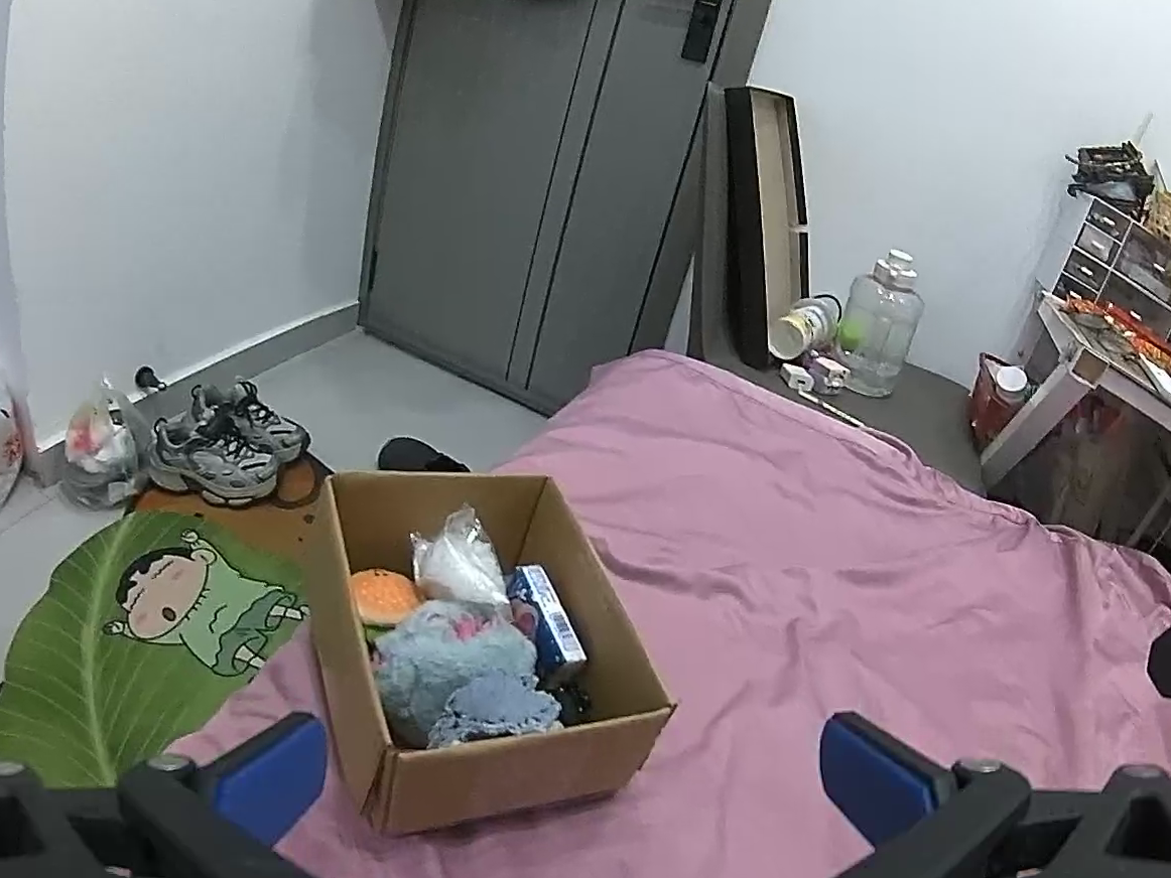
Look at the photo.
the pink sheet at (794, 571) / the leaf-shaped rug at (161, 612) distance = 901 millimetres
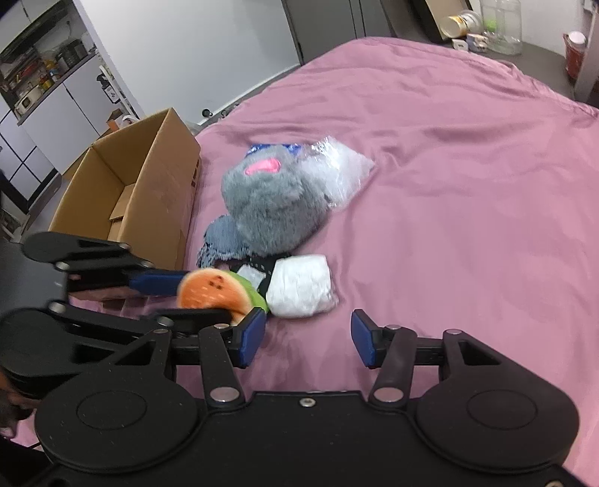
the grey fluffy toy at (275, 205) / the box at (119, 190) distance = 321 millimetres
